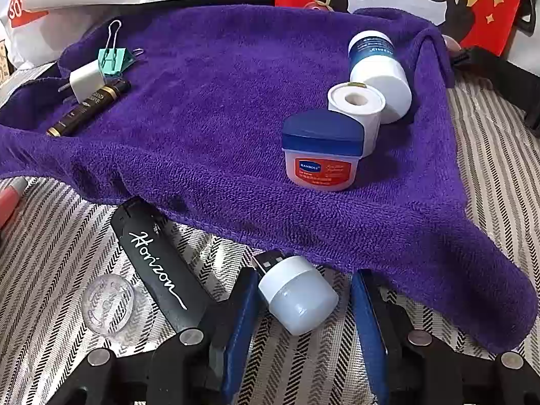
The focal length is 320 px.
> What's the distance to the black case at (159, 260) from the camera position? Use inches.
5 inches or so.
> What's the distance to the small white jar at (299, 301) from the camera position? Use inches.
4 inches or so.
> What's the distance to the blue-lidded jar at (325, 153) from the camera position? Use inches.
5 inches or so.
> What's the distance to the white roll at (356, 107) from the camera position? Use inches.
6 inches or so.
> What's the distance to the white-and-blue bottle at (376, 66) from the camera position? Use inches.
7 inches or so.
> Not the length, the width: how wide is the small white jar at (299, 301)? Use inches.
I'd estimate 1 inch.
